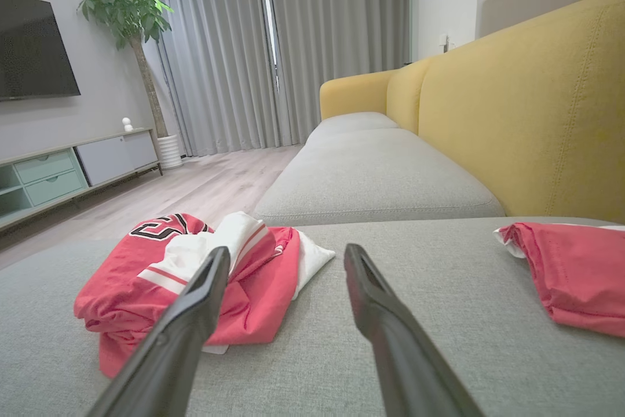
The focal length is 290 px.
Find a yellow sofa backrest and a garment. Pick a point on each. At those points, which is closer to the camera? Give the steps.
Yellow sofa backrest: pixel (528, 102), depth: about 52.5 cm
Garment: pixel (145, 274), depth: about 25.3 cm
Depths: 25.3 < 52.5
Answer: garment
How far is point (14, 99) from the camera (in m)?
1.908
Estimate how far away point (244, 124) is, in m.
3.694
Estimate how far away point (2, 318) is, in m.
0.348
